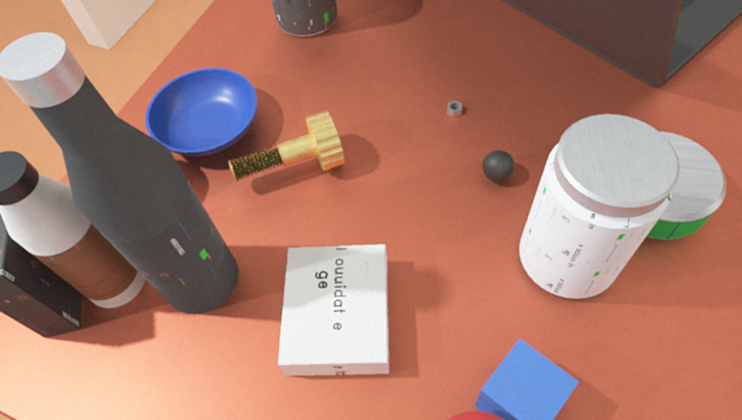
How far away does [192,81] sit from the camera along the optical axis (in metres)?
0.529

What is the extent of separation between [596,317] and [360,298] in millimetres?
172

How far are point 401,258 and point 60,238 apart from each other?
0.237 m

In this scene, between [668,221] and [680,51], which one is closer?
[668,221]

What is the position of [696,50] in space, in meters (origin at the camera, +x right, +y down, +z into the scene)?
(0.304, -0.149, 0.519)

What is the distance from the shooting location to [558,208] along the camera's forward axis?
334 millimetres

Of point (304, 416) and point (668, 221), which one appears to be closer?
point (304, 416)

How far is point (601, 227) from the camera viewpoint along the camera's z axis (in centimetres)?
32.1

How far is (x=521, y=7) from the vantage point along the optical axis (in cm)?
57.5

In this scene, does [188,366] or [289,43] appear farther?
[289,43]

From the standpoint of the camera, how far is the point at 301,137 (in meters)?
0.467

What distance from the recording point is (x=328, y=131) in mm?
453

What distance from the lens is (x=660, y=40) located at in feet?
1.429

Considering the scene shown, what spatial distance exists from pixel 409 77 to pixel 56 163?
4.908 feet

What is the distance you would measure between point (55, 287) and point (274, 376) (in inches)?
6.75

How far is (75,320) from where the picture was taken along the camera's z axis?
1.374 feet

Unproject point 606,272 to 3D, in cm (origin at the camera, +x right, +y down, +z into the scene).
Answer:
(15.7, 4.2, 37.0)
